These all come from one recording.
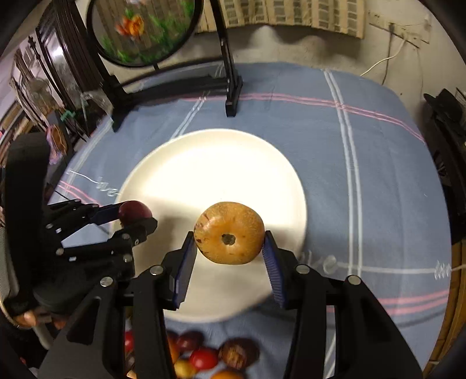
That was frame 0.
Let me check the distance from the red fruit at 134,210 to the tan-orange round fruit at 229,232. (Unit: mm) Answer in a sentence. A string stretched from the red fruit at 134,210 to the tan-orange round fruit at 229,232 would measure 112 mm.
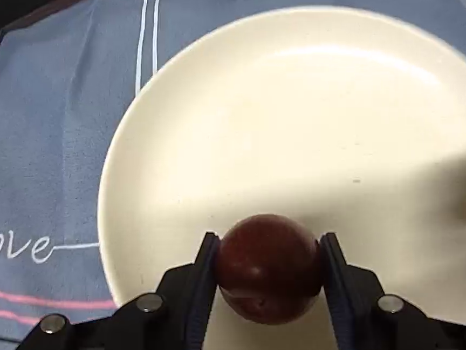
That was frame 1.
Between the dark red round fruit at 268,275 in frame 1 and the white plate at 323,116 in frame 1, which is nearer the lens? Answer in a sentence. Between the white plate at 323,116 in frame 1 and the dark red round fruit at 268,275 in frame 1, the one closer to the camera is the dark red round fruit.
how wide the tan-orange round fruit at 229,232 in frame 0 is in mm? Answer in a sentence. The width of the tan-orange round fruit at 229,232 in frame 0 is 44 mm.
